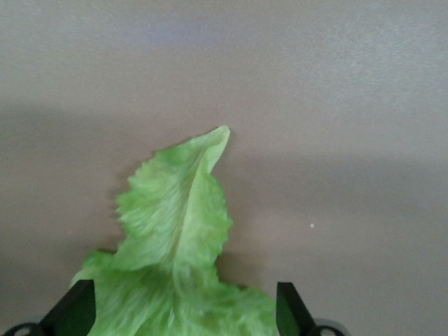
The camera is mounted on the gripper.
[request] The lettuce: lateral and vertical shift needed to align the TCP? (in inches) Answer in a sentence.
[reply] Lining the jaws up with the lettuce requires a translation of 0.5 inches to the left and 0.8 inches down.
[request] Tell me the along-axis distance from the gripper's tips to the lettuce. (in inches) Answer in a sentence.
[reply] Ignoring sideways offset, the lettuce is ahead of the fingertips along the approach axis by 0.5 inches.
